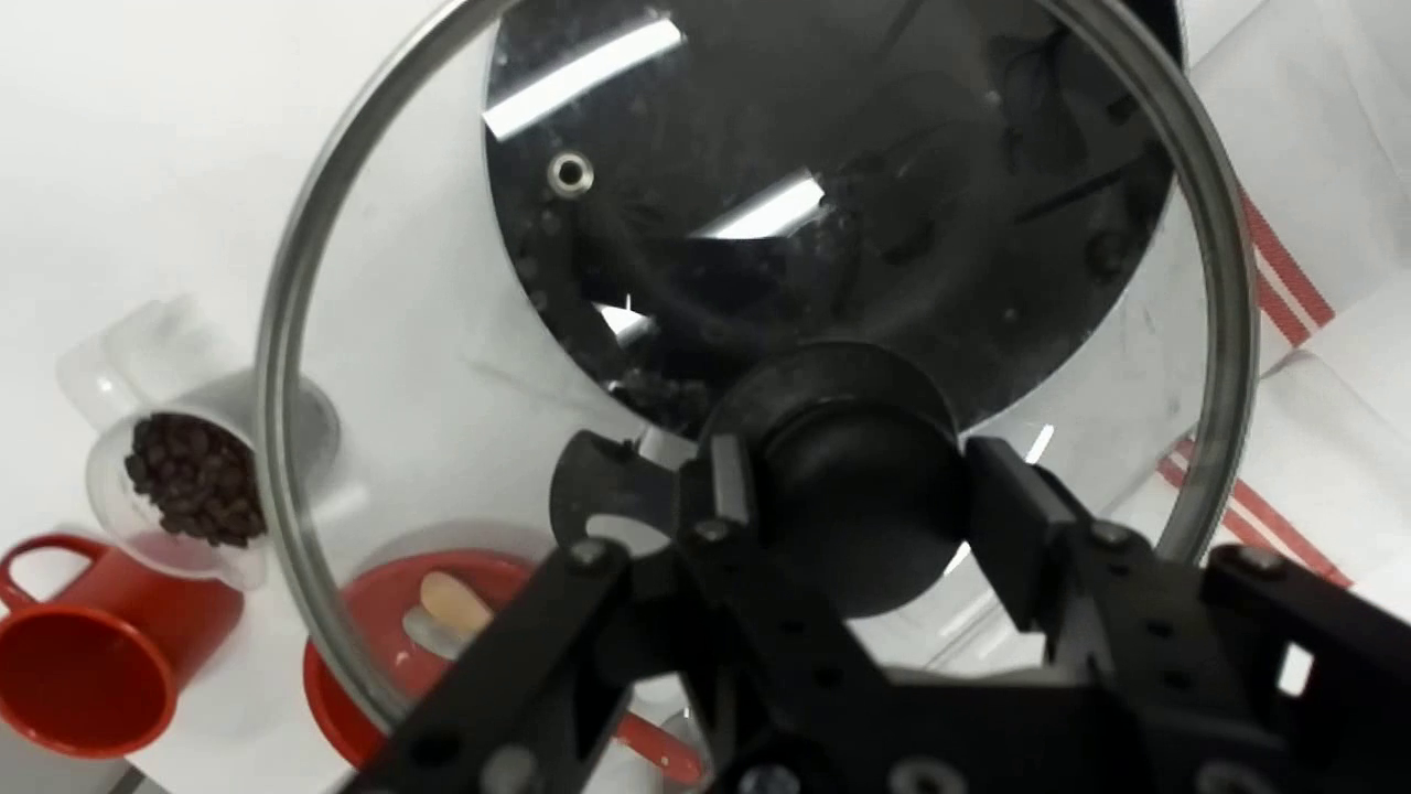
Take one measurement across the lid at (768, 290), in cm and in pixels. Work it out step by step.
Actual size ≈ 25.1 cm
Edges: (262, 395), (1234, 195)
Size in pixels = √((1234 - 262)² + (395 - 195)²) = 992 px
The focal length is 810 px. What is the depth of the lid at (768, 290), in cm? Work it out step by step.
Distance = focal length · actual size / size in pixels = 810 · 25.1 / 992 = 20.5 cm
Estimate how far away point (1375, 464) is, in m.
0.44
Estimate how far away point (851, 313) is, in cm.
23.6
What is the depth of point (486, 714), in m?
0.09
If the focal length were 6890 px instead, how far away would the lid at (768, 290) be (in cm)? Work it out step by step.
Distance = focal length · actual size / size in pixels = 6890 · 25.1 / 992 = 174.3 cm
